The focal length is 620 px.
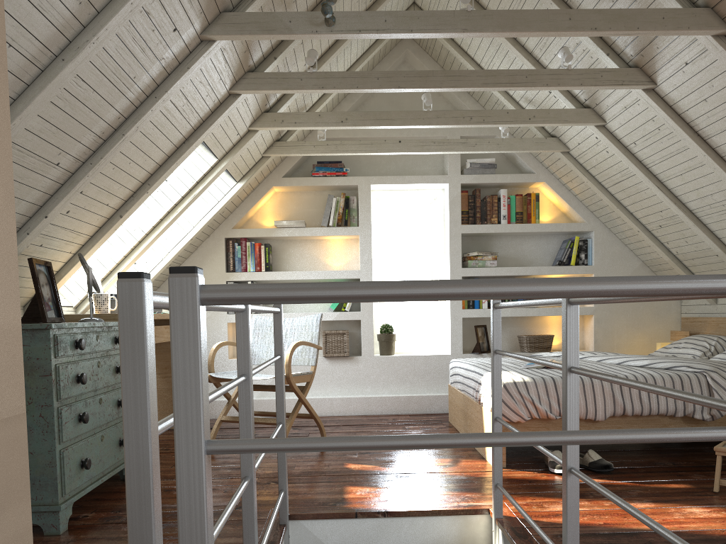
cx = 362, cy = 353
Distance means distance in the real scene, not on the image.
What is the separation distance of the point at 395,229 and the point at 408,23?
2741mm

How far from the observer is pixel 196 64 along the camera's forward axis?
2500 millimetres

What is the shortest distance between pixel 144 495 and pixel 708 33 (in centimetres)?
283

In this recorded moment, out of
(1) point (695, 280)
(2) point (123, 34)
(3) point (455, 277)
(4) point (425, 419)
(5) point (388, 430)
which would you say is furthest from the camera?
(3) point (455, 277)

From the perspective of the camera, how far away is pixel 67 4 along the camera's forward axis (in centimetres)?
176

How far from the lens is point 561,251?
4.94m

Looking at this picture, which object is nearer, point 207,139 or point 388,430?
point 207,139

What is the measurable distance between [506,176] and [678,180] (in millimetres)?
1448

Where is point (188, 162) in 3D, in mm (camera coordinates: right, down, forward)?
(-1022, -1114, 3646)

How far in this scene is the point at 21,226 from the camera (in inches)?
98.5

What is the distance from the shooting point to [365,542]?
246 cm

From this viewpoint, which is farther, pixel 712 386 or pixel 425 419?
pixel 425 419

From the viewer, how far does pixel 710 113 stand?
9.74ft

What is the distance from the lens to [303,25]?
8.01ft

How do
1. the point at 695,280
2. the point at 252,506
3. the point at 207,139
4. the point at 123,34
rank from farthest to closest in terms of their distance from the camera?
1. the point at 207,139
2. the point at 123,34
3. the point at 252,506
4. the point at 695,280

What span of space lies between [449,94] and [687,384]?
2.96 meters

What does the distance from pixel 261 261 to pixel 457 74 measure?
2264mm

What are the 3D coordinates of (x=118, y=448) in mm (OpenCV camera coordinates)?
(-1102, 431, 2804)

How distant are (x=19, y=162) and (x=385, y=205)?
3294mm

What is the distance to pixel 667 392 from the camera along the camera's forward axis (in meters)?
1.06

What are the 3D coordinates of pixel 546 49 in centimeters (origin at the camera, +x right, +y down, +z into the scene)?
(104, -172, 354)

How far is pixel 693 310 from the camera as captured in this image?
4.73 meters
